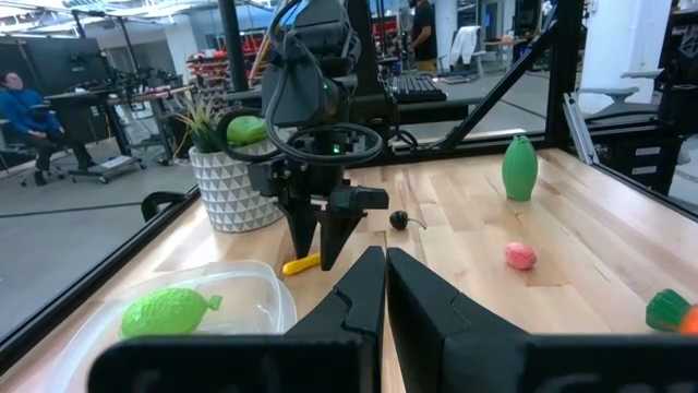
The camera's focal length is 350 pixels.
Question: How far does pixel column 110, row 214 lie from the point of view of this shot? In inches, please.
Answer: 113.4in

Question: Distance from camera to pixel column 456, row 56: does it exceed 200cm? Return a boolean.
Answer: True

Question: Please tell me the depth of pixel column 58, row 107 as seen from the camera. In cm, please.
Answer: 349.4cm

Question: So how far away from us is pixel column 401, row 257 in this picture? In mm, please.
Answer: 97mm

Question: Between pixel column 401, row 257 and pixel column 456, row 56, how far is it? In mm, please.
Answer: 4837mm

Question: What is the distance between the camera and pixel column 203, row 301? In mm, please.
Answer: 342mm

